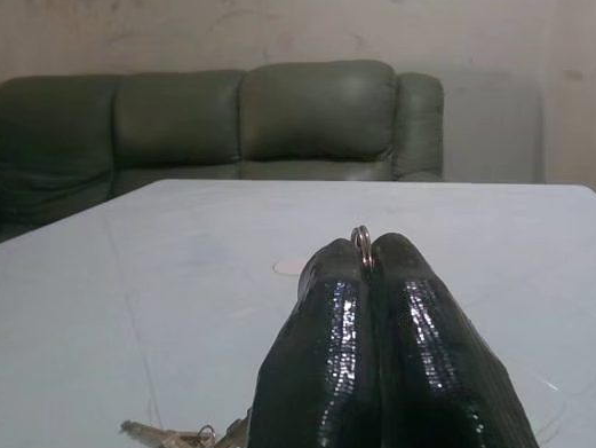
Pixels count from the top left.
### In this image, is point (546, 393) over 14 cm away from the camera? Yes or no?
Yes.

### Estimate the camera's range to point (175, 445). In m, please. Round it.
About 0.24 m.

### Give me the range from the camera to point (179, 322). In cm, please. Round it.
About 37 cm.

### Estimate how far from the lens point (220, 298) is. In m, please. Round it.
About 0.41 m.

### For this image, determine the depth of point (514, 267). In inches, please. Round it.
About 17 in.

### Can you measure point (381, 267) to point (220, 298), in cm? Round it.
About 34 cm.

